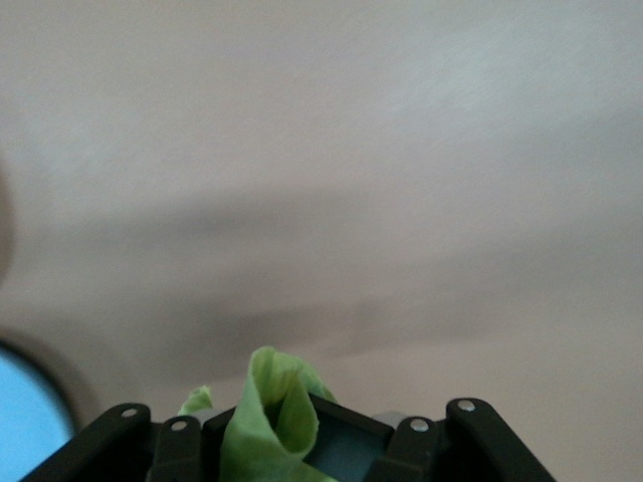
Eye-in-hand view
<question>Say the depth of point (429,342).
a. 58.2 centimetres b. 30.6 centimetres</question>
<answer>b</answer>
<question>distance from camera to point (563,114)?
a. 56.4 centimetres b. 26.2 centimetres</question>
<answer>b</answer>
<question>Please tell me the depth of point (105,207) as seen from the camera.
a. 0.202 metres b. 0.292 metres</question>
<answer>b</answer>
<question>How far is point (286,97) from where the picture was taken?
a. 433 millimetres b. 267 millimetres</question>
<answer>b</answer>
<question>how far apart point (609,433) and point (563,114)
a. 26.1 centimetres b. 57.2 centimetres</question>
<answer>a</answer>
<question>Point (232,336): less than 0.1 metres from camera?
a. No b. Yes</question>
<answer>a</answer>
